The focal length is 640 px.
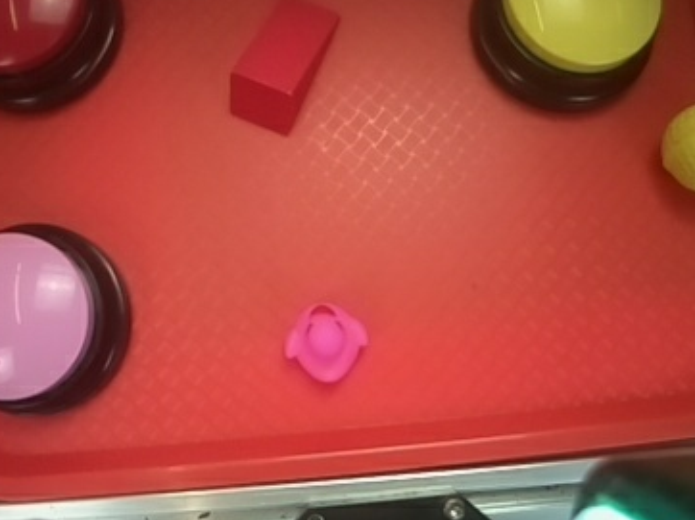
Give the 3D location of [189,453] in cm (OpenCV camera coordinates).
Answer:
(-6.9, 8.4, 26.8)

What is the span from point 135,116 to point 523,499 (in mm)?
247

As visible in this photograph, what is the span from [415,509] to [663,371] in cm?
13.1

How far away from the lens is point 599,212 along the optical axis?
29.6cm

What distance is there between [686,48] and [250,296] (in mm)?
240

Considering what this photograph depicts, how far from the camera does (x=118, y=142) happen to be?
29.4cm

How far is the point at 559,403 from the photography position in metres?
0.28

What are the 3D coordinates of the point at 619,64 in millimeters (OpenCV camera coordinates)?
(116, -84, 277)

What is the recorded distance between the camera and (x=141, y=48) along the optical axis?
0.30 metres

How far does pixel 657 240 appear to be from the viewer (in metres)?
0.29

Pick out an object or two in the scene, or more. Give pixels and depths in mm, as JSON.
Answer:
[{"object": "small matte red wedge block", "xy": [281, 60], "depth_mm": 282}, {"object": "red tray", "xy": [565, 306], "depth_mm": 288}, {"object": "yellow dome button", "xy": [576, 2], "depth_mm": 276}, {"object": "glossy dark-red dome button", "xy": [27, 6], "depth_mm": 274}, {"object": "pink rubber duck", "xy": [325, 342], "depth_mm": 263}, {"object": "pink dome button", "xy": [18, 317], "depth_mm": 251}]

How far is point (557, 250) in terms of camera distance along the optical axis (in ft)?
0.96

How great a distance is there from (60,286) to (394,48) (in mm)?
184

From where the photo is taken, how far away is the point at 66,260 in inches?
10.19

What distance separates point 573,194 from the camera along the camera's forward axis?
0.975 feet
